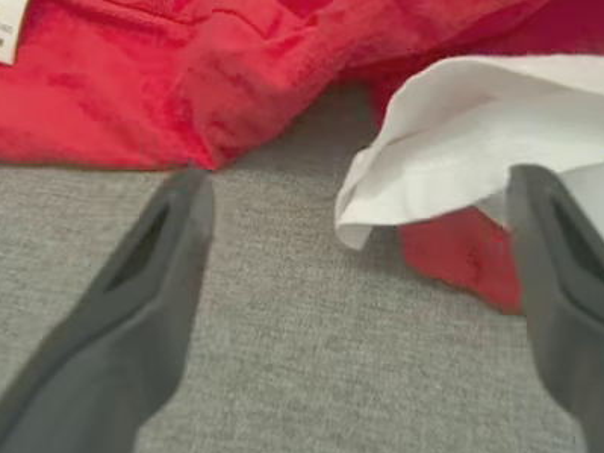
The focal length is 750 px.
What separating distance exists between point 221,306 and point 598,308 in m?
0.129

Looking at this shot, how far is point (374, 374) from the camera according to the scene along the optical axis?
0.606 feet

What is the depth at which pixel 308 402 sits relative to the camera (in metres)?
0.182

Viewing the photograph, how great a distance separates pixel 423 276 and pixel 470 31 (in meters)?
0.065

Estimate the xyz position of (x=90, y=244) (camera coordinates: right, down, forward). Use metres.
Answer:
(-0.059, 0.005, 0.213)

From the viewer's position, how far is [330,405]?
0.181 meters

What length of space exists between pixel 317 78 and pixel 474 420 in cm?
9.1

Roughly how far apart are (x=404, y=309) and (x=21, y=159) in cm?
12.5

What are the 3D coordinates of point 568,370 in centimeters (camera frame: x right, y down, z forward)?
(3.0, 1.6, 8.5)

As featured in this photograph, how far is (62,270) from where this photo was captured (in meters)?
0.209

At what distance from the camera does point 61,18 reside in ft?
0.825

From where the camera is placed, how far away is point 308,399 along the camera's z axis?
0.598ft

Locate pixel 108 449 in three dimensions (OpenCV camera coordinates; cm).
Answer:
(-1.9, 2.1, 7.6)

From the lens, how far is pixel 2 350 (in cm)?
19.6

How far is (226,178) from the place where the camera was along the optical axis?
224mm

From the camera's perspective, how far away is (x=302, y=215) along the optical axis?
0.214 m
